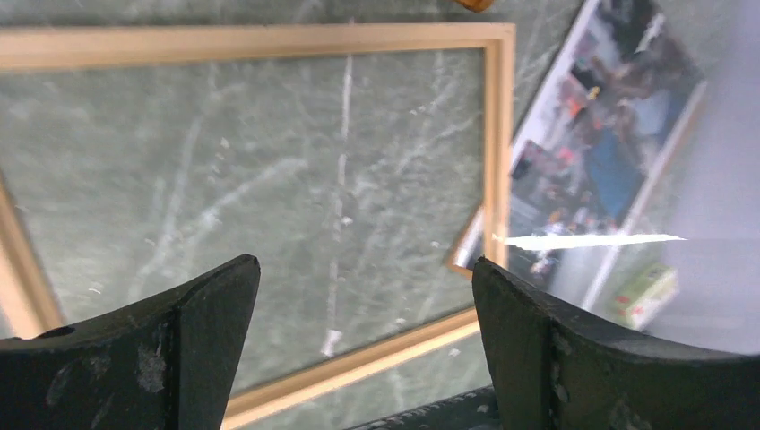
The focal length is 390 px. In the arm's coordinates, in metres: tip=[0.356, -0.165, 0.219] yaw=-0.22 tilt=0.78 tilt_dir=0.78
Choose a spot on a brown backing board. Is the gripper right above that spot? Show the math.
Brown backing board: at (38, 49)
Where the gripper would land: (257, 183)
Offset right in the picture ≈ -0.125 m
Offset up in the picture ≈ 0.093 m
Picture right, in the arm's axes = (cos(yaw), sin(yaw)) = (cos(-0.22), sin(-0.22)) = (0.976, -0.218)
Picture up, in the arm's axes = (-sin(yaw), cos(yaw)) = (0.218, 0.976)
Move = offset right × picture right + offset up × picture up = -0.125 × (0.976, -0.218) + 0.093 × (0.218, 0.976) = (-0.102, 0.118) m
New position = tip + move = (0.356, -0.165) + (-0.102, 0.118) = (0.254, -0.047) m
Length of the move = √((-0.102)² + 0.118²) = 0.156 m
Lined up (within 0.02 m)? 0.156 ≥ 0.02, so no
